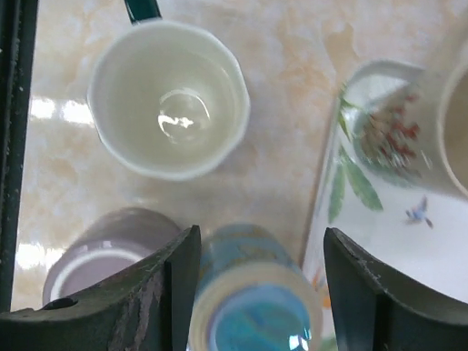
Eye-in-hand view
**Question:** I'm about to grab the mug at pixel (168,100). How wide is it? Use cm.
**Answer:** Around 8.1 centimeters across.

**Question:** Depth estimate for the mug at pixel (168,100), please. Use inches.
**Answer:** 11.6 inches or so.

